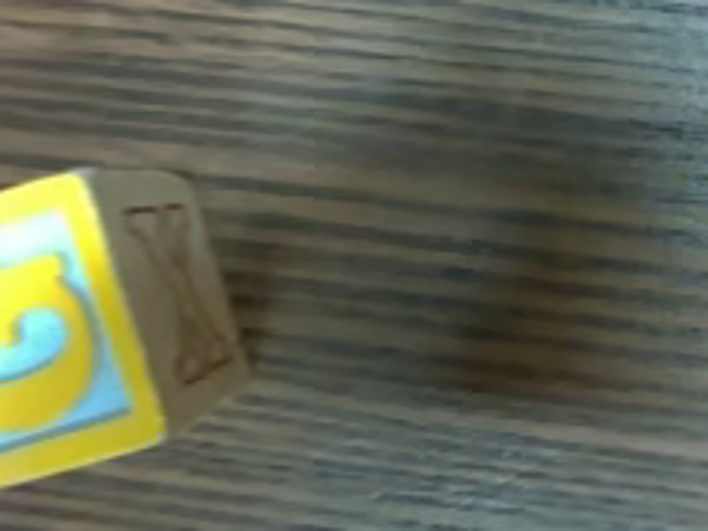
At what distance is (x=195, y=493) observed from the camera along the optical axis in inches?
5.77

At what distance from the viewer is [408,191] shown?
13.7 centimetres

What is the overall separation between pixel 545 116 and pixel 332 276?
34 millimetres

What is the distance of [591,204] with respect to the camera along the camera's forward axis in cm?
13.3

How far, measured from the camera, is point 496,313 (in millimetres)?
136

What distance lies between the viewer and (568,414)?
0.135 metres

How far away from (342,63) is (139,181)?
30 mm

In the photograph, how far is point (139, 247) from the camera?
12.1cm

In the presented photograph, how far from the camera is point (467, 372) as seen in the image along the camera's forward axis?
0.138m

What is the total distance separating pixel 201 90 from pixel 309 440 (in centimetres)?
4.7

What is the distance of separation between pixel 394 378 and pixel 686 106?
51 millimetres

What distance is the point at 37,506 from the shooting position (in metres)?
0.151

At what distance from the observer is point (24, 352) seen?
0.115 meters

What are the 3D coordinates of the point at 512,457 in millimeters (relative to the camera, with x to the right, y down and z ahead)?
(21, 25, 137)

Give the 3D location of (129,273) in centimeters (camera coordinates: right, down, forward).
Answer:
(-2.3, 0.1, 11.6)

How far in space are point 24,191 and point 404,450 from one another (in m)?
0.057

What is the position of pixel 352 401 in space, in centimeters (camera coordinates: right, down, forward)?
(0.0, 1.8, 14.1)
